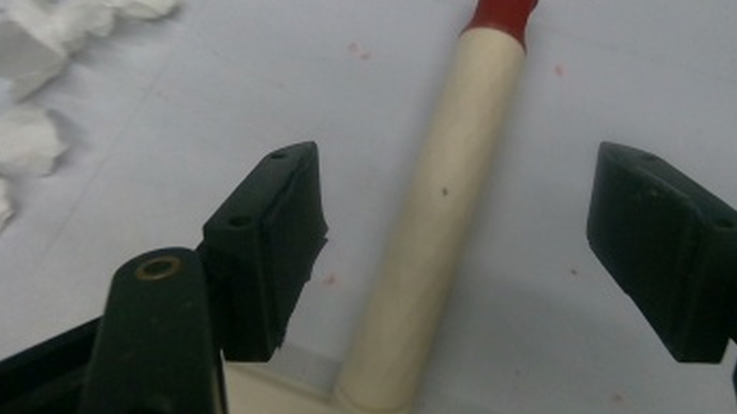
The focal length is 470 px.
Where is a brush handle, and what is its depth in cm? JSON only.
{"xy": [378, 387], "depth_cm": 11.6}
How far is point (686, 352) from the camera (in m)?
0.073
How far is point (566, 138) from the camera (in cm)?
15.7
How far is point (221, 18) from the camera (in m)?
0.171
